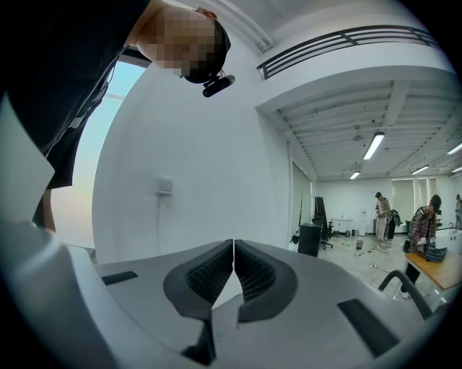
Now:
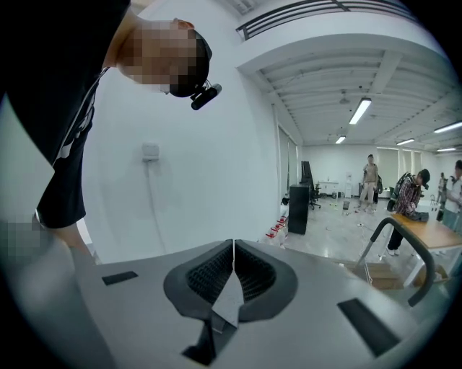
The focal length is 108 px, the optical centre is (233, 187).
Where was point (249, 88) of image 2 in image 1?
[266, 127]
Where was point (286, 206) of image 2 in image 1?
[296, 245]
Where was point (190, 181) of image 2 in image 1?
[198, 217]
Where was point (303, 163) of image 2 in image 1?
[317, 199]
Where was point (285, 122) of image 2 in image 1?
[299, 159]
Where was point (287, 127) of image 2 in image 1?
[301, 163]
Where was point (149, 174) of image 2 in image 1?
[161, 207]
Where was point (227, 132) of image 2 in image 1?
[240, 172]
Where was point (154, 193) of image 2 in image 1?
[162, 225]
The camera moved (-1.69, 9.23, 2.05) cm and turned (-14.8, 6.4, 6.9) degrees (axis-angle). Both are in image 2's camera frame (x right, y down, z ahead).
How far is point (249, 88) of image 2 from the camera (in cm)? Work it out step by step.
In image 1: (266, 127)
Lens distortion: too large to triangulate
Estimated depth ≈ 109.9 cm
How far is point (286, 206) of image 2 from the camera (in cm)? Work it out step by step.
In image 1: (296, 245)
Lens distortion: too large to triangulate
Estimated depth ≈ 284.6 cm
